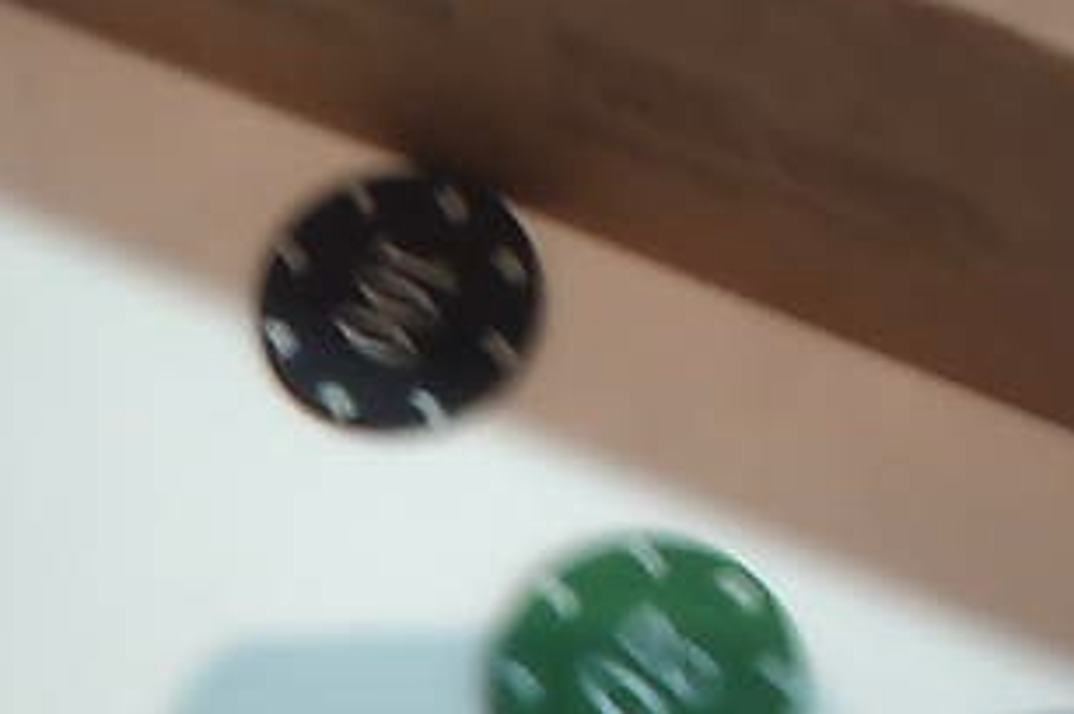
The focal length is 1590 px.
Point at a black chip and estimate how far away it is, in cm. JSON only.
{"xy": [404, 278], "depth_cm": 21.1}
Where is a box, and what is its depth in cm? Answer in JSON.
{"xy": [1016, 61], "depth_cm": 14.4}
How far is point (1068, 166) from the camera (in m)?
0.15
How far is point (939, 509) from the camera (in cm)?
20.0
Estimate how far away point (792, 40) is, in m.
0.15
